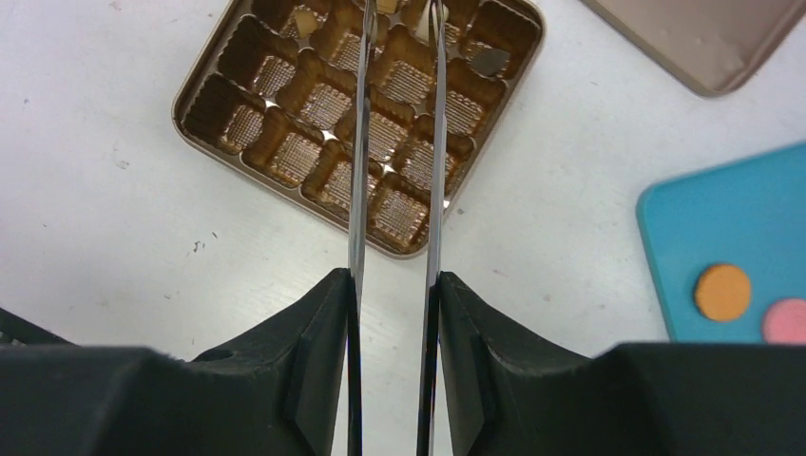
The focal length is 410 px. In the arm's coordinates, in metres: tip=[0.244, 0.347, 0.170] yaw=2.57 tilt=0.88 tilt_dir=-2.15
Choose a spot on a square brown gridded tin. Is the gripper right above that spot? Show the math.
Square brown gridded tin: pixel (264, 106)
Spot straight below the gripper: (392, 256)
Gap right in the picture ≈ -0.093 m
Gap up in the picture ≈ 0.106 m
Picture right, in the arm's axes = (cos(yaw), sin(yaw)) = (cos(2.57), sin(2.57)) = (-0.841, 0.541)
Picture up, in the arm's axes = (-sin(yaw), cos(yaw)) = (-0.541, -0.841)
Move = gap right * picture right + gap up * picture up = -0.093 * (-0.841, 0.541) + 0.106 * (-0.541, -0.841) = (0.021, -0.139) m
Goal = tip + move = (0.244, 0.347) + (0.021, -0.139) = (0.265, 0.208) m
Distance to move = sqrt(0.021^2 + (-0.139)^2) = 0.141 m
Lined up (within 0.02 m)? 0.141 >= 0.02, so no
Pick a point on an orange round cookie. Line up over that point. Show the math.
Orange round cookie: pixel (723, 292)
Spot straight below the gripper: (392, 256)
Gap right in the picture ≈ 0.249 m
Gap up in the picture ≈ -0.030 m
Picture right, in the arm's axes = (cos(yaw), sin(yaw)) = (cos(2.57), sin(2.57)) = (-0.841, 0.541)
Picture up, in the arm's axes = (-sin(yaw), cos(yaw)) = (-0.541, -0.841)
Move = gap right * picture right + gap up * picture up = 0.249 * (-0.841, 0.541) + (-0.030) * (-0.541, -0.841) = (-0.193, 0.160) m
Goal = tip + move = (0.244, 0.347) + (-0.193, 0.160) = (0.051, 0.507) m
Distance to move = sqrt((-0.193)^2 + 0.160^2) = 0.251 m
Lined up to begin with (within 0.02 m)? 0.251 >= 0.02, so no
